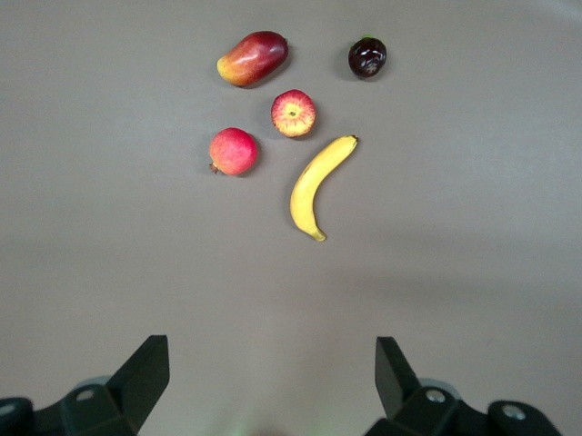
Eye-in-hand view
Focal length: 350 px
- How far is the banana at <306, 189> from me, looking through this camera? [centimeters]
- It's 60.1 cm away.
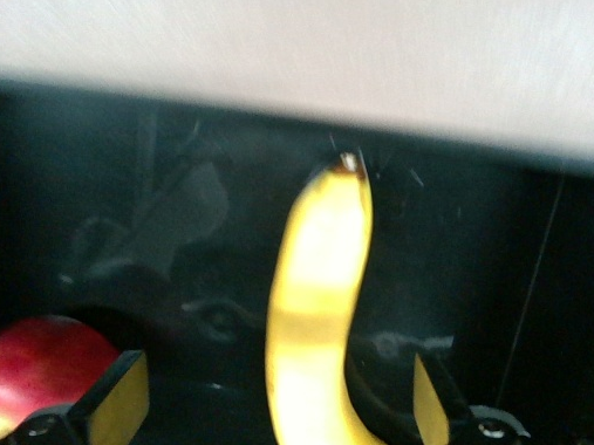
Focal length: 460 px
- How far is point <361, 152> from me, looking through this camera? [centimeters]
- It's 20.8 cm away.
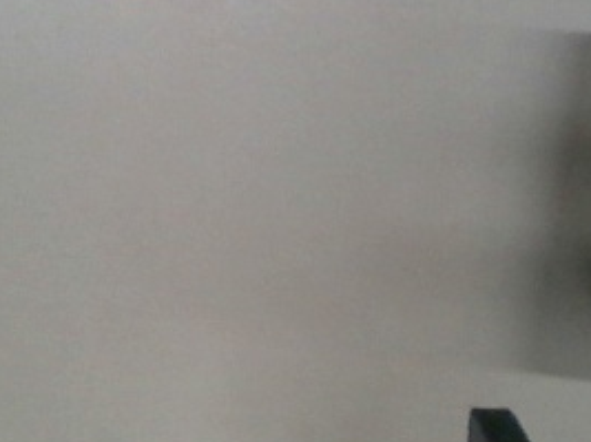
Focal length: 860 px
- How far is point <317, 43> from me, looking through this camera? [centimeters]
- It's 60.3 cm away.
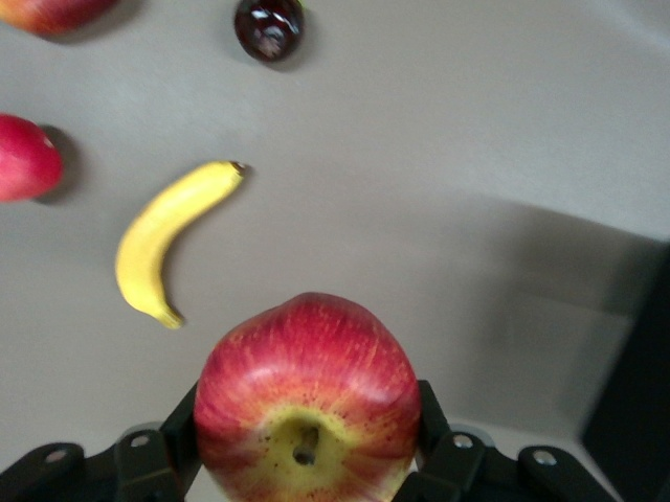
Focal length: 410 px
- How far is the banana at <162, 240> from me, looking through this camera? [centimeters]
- It's 39.5 cm away.
